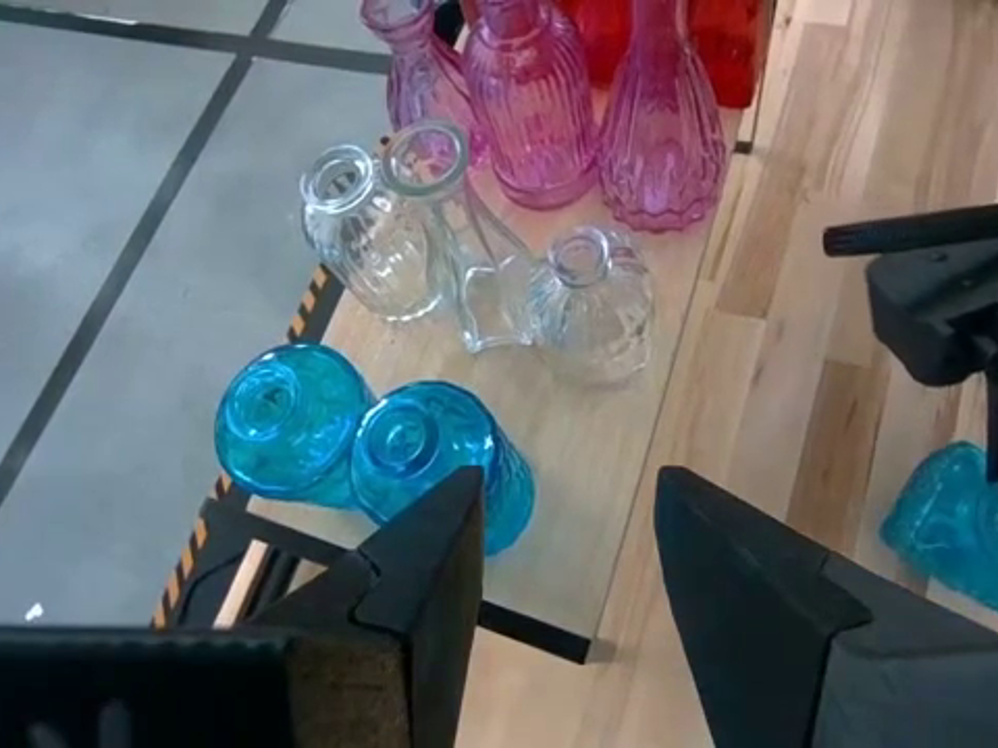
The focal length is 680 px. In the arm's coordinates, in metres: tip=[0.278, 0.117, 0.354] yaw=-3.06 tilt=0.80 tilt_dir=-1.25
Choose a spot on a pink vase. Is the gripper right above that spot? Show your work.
Pink vase: at (664, 144)
Spot straight below the gripper: (668, 634)
Error right in the picture ≈ 0.025 m
Error up in the picture ≈ 0.220 m
Picture right, in the arm's axes = (cos(yaw), sin(yaw)) = (cos(-3.06), sin(-3.06)) = (-0.997, -0.082)
Picture up, in the arm's axes = (-sin(yaw), cos(yaw)) = (0.082, -0.997)
Move = error right * picture right + error up * picture up = 0.025 * (-0.997, -0.082) + 0.220 * (0.082, -0.997) = (-0.007, -0.221) m
Goal = tip + move = (0.278, 0.117) + (-0.007, -0.221) = (0.271, -0.104) m
Distance to move = sqrt((-0.007)^2 + (-0.221)^2) = 0.221 m
Lined up (within 0.02 m)? 0.221 >= 0.02, so no
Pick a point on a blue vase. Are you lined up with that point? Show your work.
Blue vase: at (427, 435)
Spot straight below the gripper: (668, 634)
Error right in the picture ≈ -0.072 m
Error up in the picture ≈ 0.056 m
Picture right, in the arm's axes = (cos(yaw), sin(yaw)) = (cos(-3.06), sin(-3.06)) = (-0.997, -0.082)
Picture up, in the arm's axes = (-sin(yaw), cos(yaw)) = (0.082, -0.997)
Move = error right * picture right + error up * picture up = -0.072 * (-0.997, -0.082) + 0.056 * (0.082, -0.997) = (0.076, -0.050) m
Goal = tip + move = (0.278, 0.117) + (0.076, -0.050) = (0.354, 0.067) m
Distance to move = sqrt(0.076^2 + (-0.050)^2) = 0.091 m
Lined up (within 0.02 m)? 0.091 >= 0.02, so no
